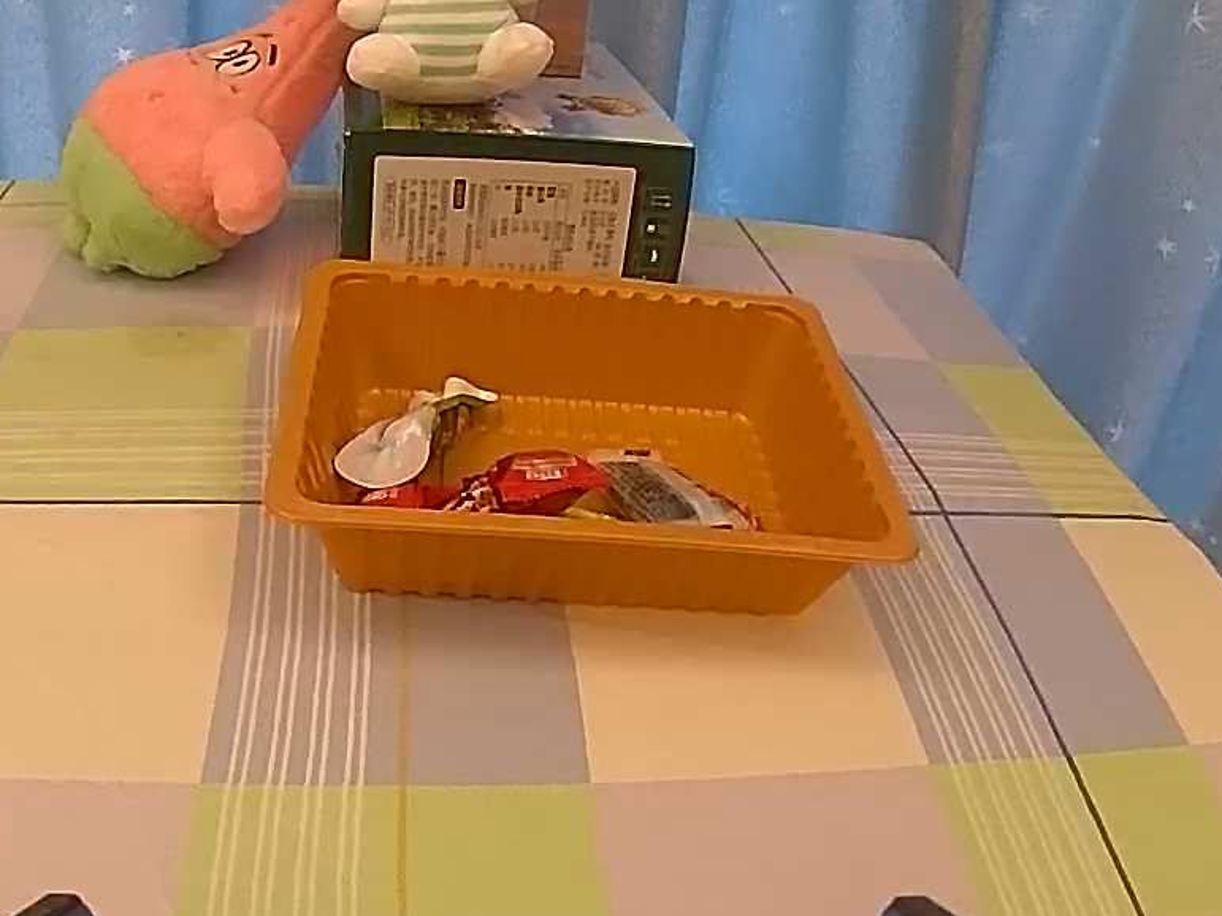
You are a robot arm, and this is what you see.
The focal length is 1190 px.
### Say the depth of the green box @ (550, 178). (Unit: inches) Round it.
I'd say 25 inches.

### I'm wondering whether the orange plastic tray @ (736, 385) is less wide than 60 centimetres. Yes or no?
yes

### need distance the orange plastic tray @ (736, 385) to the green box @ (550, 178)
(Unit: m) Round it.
Around 0.16 metres.

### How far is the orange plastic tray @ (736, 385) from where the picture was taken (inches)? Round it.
About 25 inches.

